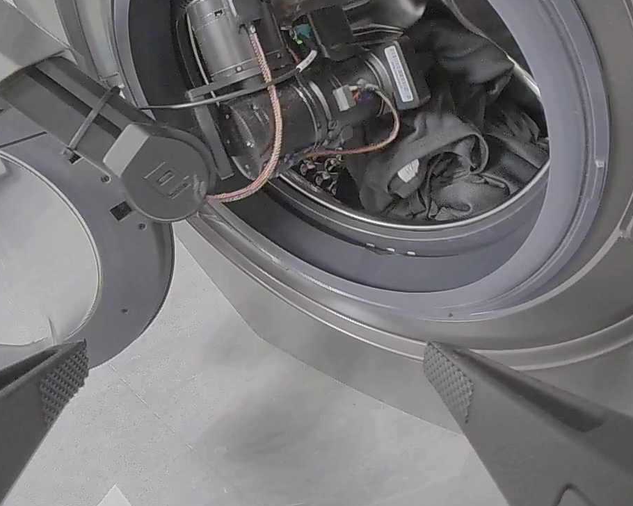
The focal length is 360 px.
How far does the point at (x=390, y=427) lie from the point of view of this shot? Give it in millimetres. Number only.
529
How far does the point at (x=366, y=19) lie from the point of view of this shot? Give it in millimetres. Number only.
387
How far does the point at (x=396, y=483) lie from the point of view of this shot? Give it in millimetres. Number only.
472
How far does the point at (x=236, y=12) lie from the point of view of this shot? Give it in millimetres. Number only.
177
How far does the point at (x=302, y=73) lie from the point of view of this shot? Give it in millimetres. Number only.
217
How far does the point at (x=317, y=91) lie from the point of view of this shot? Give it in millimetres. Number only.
219
